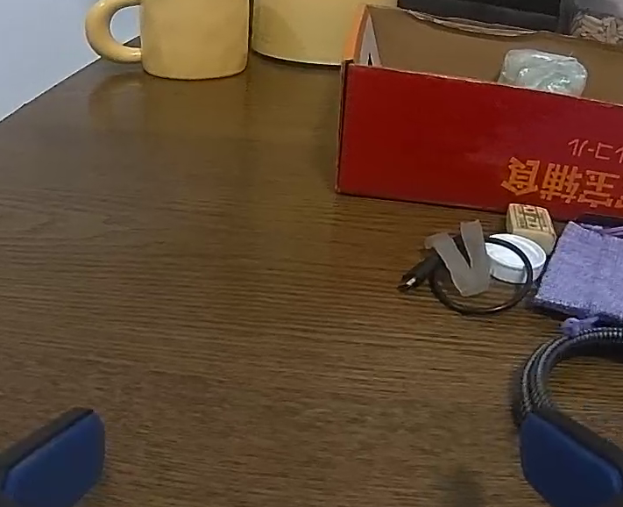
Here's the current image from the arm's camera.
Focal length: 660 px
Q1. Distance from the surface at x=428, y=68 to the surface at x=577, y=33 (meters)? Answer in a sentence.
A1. The surface at x=577, y=33 and the surface at x=428, y=68 sit about 0.272 metres from each other.

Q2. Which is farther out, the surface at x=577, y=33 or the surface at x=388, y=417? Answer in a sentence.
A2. Of the pair the surface at x=577, y=33 and the surface at x=388, y=417, the one farther out is the surface at x=577, y=33.

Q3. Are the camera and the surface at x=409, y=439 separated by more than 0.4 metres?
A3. No

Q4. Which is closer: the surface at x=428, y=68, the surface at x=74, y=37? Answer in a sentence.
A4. In the depth comparison of the surface at x=428, y=68 and the surface at x=74, y=37, the closer one is the surface at x=428, y=68.

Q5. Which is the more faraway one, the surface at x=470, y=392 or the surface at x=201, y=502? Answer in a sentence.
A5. Between the surface at x=470, y=392 and the surface at x=201, y=502, the object deeper in the scene is the surface at x=470, y=392.

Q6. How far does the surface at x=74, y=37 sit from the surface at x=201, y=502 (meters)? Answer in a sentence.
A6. The distance from the surface at x=201, y=502 to the surface at x=74, y=37 is 0.848 metres.

